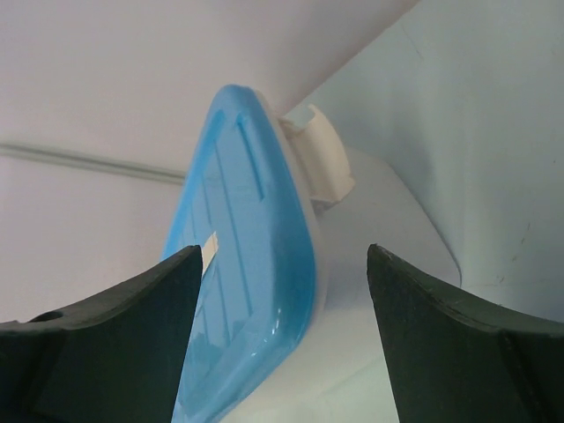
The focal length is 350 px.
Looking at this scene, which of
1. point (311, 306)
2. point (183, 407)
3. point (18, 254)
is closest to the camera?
point (311, 306)

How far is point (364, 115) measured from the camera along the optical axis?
437mm

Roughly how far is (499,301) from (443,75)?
0.725 ft

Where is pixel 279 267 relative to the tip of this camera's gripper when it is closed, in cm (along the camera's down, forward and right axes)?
(1.3, 4.3, -0.2)

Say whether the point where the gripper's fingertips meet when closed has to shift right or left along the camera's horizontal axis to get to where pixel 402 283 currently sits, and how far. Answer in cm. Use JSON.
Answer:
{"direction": "right", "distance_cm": 3.7}

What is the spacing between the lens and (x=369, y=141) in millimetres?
422

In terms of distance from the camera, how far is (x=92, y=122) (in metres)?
0.679

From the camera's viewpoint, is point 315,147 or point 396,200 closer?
point 315,147

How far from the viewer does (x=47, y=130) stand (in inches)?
28.00

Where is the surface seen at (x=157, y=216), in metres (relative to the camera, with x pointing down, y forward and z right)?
(0.007, 0.913, -0.342)

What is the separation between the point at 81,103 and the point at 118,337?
2.194ft

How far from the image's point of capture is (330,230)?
23.2 centimetres

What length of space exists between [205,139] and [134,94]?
12.76 inches

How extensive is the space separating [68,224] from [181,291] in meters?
0.828

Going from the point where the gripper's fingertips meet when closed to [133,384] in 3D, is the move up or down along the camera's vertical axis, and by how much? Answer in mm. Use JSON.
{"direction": "down", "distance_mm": 25}

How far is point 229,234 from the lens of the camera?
0.884ft

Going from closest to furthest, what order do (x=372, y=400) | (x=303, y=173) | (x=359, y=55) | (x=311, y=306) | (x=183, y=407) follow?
(x=311, y=306) → (x=303, y=173) → (x=183, y=407) → (x=372, y=400) → (x=359, y=55)

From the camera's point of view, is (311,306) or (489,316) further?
(311,306)

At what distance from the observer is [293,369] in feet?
0.910

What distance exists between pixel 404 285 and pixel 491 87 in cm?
27.7

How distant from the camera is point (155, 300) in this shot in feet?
0.321

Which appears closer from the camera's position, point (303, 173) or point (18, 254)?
point (303, 173)

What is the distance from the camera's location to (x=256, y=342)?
7.96 inches

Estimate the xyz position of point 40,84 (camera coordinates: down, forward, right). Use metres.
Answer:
(-0.212, 0.557, -0.402)

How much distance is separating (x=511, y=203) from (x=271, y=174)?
7.71 inches

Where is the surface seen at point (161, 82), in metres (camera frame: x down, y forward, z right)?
(-0.211, 0.549, -0.199)

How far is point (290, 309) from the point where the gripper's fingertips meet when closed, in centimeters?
5.0
